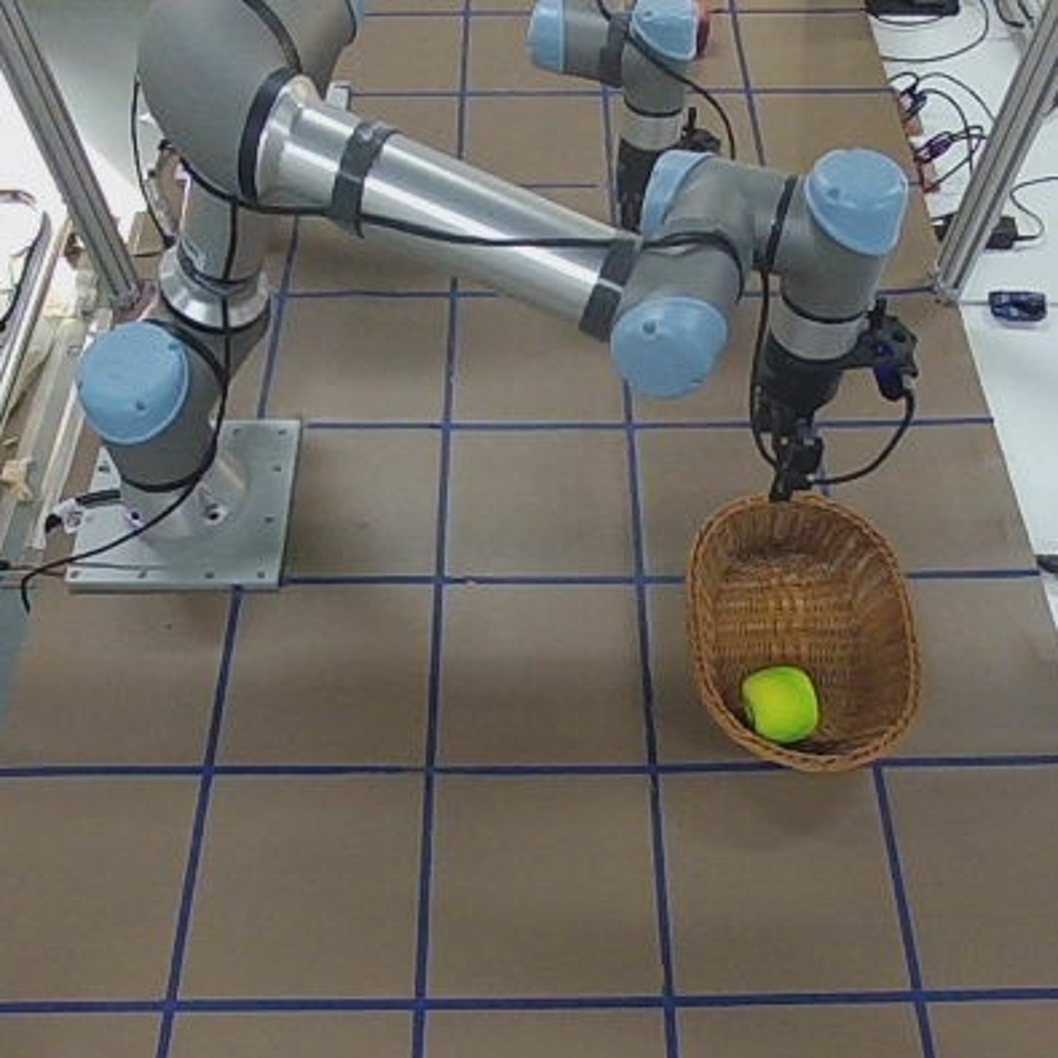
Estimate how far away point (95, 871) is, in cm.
101.0
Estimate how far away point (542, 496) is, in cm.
124.8
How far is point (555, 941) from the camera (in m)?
0.98
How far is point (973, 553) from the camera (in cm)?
119.2
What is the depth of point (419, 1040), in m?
0.93
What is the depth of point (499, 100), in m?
1.65
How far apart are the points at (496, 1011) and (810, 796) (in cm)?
39.1
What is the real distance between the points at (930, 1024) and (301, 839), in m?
0.64
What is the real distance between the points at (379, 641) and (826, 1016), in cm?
61.3
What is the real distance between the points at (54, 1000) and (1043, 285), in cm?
164.5
